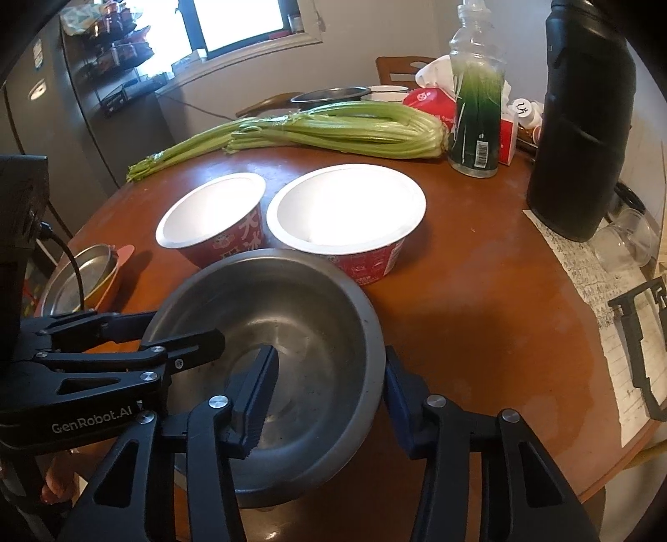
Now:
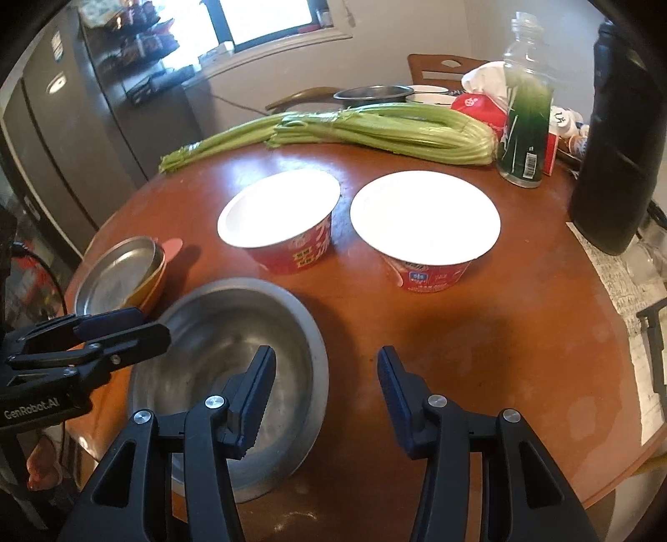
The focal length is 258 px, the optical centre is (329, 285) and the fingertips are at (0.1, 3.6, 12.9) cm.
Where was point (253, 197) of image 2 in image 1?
[193, 201]
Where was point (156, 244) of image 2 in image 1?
[112, 251]
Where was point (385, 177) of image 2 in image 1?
[314, 172]
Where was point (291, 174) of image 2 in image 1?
[232, 177]
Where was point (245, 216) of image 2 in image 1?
[185, 219]
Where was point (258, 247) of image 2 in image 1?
[186, 247]
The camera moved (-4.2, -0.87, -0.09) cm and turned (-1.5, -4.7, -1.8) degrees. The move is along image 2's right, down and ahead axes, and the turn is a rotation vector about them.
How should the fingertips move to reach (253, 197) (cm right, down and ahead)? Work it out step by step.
In image 1: (193, 201)
Lens distortion: too large to triangulate
Estimated depth ≈ 23.3 cm
Right of the camera ≈ -7.4 cm
Down from the camera ≈ -8.5 cm
From the fingertips = (right, down, depth) - fingertips = (-7.4, -8.5, 23.3) - (0.1, 3.6, 12.9) = (-7.5, -12.1, 10.4) cm
Between the fingers? no
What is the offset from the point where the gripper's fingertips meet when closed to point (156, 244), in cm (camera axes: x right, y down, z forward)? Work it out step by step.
In image 1: (112, 251)
Lens distortion: too large to triangulate
Estimated depth ≈ 25.2 cm
Right of the camera ≈ -20.4 cm
Down from the camera ≈ -4.8 cm
From the fingertips = (right, down, depth) - fingertips = (-20.4, -4.8, 25.2) - (0.1, 3.6, 12.9) = (-20.5, -8.4, 12.3) cm
Between the fingers? no
